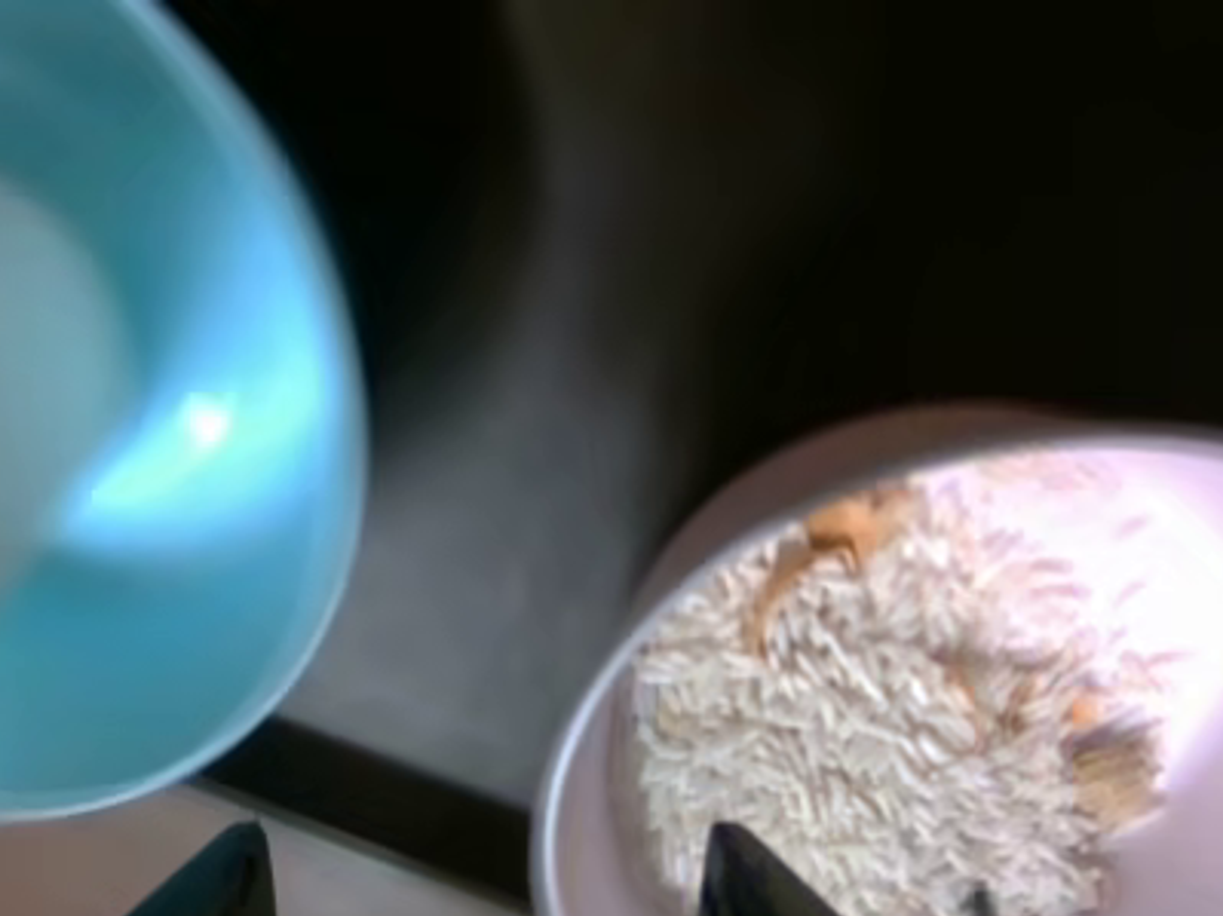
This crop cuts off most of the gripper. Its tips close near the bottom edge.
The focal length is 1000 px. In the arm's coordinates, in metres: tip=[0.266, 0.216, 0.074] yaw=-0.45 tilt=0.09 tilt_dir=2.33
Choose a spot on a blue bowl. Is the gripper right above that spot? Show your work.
Blue bowl: at (127, 663)
Spot straight below the gripper: (520, 565)
Offset right in the picture ≈ -0.062 m
Offset up in the picture ≈ -0.011 m
Picture right, in the arm's axes = (cos(yaw), sin(yaw)) = (cos(-0.45), sin(-0.45)) = (0.900, -0.435)
Picture up, in the arm's axes = (-sin(yaw), cos(yaw)) = (0.435, 0.900)
Move = offset right * picture right + offset up * picture up = -0.062 * (0.900, -0.435) + (-0.011) * (0.435, 0.900) = (-0.061, 0.017) m
Goal = tip + move = (0.266, 0.216) + (-0.061, 0.017) = (0.205, 0.233) m
Length of the move = sqrt((-0.061)^2 + 0.017^2) = 0.063 m
Lined up (within 0.02 m)? 0.063 >= 0.02, so no
